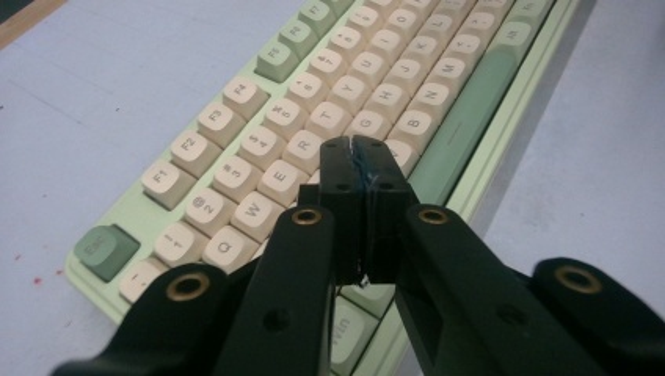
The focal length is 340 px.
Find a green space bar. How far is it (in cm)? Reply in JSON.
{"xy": [435, 176], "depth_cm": 14.1}
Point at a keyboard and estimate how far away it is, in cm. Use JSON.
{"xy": [414, 74], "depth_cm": 16.7}
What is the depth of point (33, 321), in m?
0.169
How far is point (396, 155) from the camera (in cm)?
14.7
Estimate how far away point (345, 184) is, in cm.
8.3
